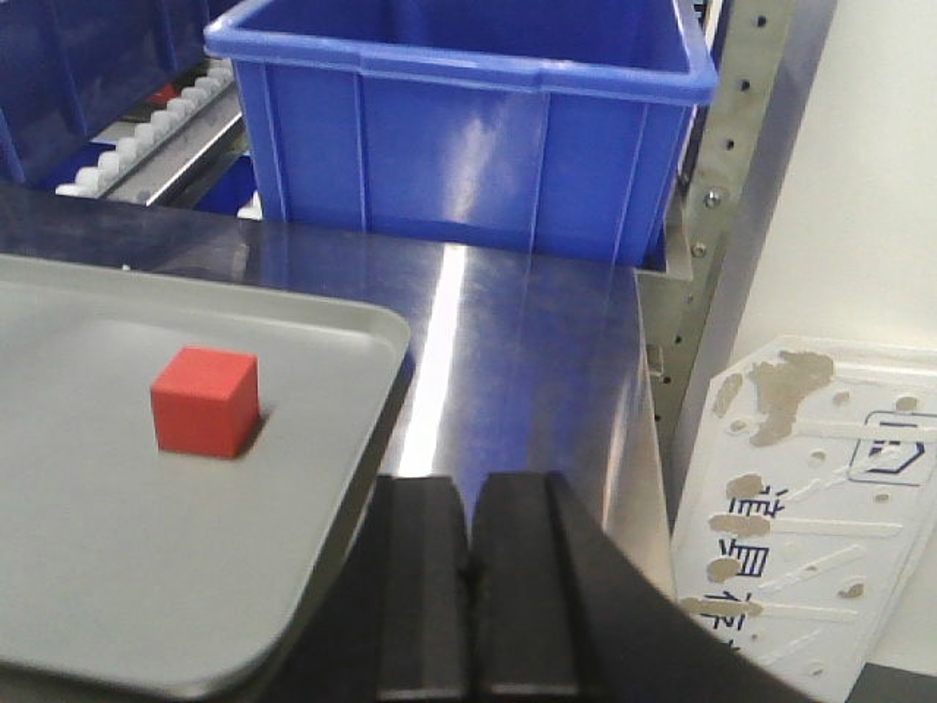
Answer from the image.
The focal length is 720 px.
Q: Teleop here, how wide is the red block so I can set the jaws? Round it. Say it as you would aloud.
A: Five centimetres.
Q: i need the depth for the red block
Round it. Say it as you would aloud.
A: Thirty-two centimetres.
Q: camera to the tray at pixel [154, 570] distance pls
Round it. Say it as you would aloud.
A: Twenty-eight centimetres.
